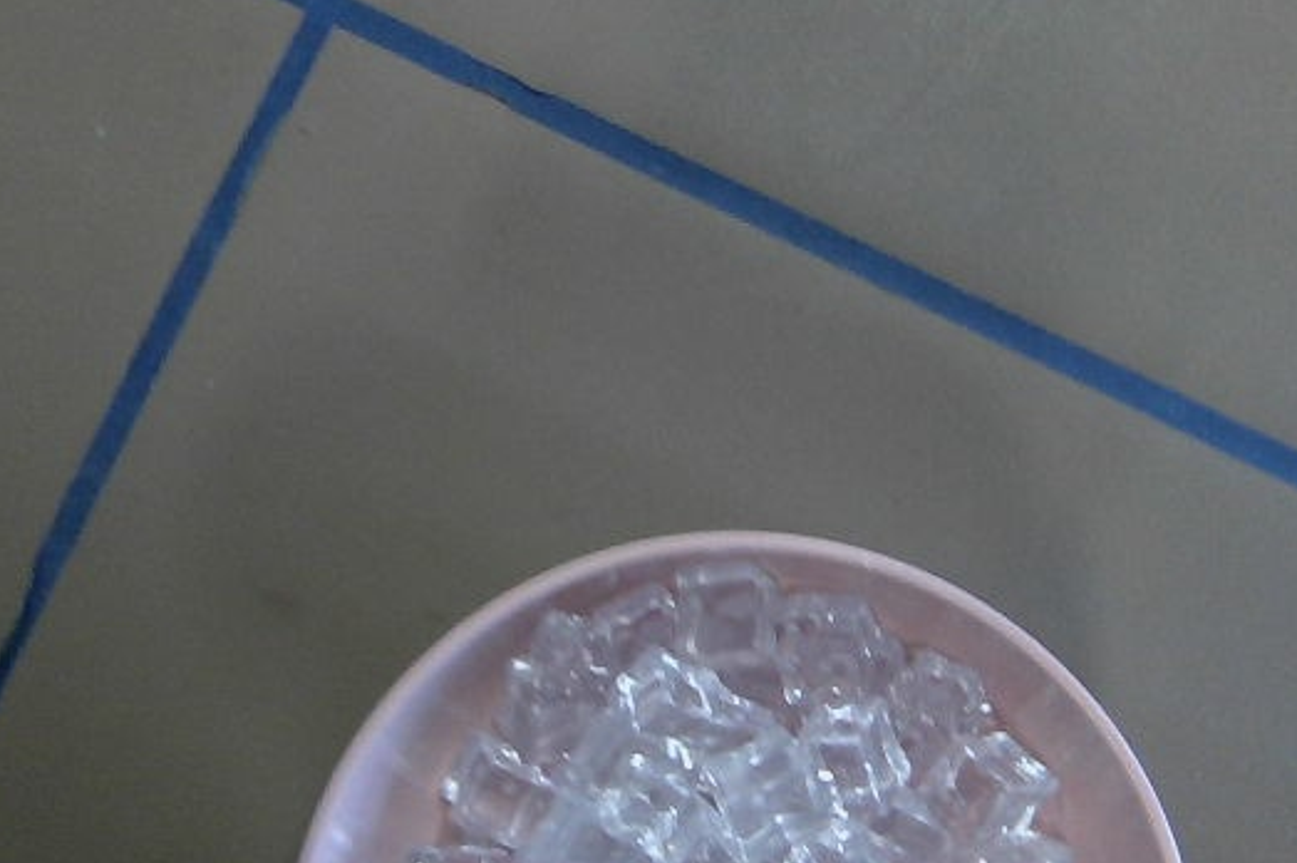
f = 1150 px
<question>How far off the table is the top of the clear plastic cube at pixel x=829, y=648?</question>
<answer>It reaches 0.05 m.</answer>
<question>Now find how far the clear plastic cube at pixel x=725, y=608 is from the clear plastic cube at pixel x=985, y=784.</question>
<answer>~0.08 m</answer>
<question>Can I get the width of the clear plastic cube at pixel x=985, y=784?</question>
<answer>0.03 m, roughly.</answer>
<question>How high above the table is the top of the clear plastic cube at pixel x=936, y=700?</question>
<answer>Its top is 0.05 m up.</answer>
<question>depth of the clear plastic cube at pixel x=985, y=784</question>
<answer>Close to 0.30 m.</answer>
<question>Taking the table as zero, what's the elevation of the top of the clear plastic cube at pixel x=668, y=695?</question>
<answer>Its top is 0.06 m up.</answer>
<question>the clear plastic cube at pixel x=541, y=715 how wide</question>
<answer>My estimate is 0.02 m.</answer>
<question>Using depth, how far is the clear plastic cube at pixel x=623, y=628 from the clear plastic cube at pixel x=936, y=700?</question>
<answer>Estimated: 0.08 m.</answer>
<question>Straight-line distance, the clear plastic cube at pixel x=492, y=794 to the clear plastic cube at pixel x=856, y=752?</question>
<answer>My estimate is 0.10 m.</answer>
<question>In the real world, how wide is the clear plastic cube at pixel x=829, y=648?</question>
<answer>Around 0.03 m across.</answer>
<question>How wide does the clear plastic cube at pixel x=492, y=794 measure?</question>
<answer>roughly 0.03 m</answer>
